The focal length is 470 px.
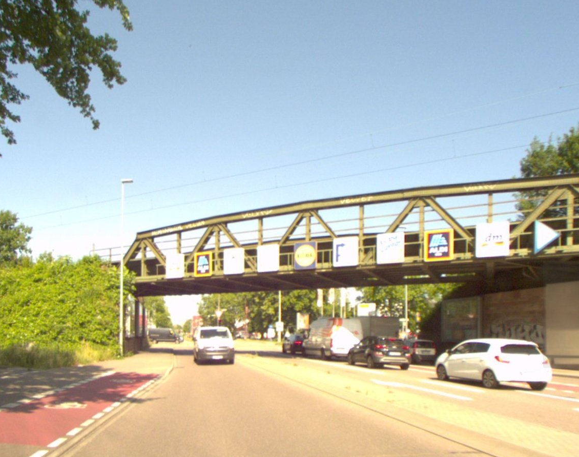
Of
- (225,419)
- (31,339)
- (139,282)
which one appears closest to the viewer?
(225,419)

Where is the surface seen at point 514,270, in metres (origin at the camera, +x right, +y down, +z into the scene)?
(12.85, 2.73, 30.43)

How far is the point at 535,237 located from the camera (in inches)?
948

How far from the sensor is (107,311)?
2573cm

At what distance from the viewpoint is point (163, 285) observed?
32404mm

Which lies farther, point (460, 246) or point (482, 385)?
point (460, 246)

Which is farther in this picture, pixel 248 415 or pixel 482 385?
pixel 482 385

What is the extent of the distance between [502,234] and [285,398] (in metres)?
15.6

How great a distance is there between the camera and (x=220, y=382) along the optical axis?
15117 millimetres

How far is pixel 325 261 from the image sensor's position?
2775 centimetres

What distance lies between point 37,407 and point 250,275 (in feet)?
63.5

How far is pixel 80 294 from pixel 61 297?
4.01 ft

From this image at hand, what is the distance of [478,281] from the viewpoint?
32.2 metres

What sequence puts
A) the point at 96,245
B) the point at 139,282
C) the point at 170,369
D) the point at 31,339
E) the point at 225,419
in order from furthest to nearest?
the point at 96,245 → the point at 139,282 → the point at 31,339 → the point at 170,369 → the point at 225,419

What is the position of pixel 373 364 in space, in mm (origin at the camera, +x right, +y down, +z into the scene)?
(3719, 6182, 21567)

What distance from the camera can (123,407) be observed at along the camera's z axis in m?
9.59

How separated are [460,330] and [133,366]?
21.4m

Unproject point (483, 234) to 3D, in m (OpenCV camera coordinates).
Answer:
(8.49, 0.51, 23.56)

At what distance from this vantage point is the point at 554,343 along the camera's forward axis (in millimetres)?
24893

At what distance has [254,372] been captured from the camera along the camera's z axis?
18623 mm

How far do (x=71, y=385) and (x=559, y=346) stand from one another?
22.8 metres

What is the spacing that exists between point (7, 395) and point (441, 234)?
66.8ft

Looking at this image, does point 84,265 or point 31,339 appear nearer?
point 31,339
